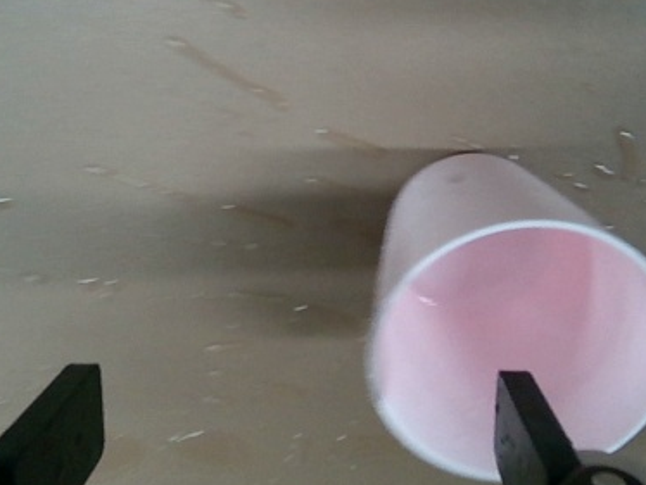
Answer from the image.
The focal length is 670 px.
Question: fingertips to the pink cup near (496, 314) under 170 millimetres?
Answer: yes

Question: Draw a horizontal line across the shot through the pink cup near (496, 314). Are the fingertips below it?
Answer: yes

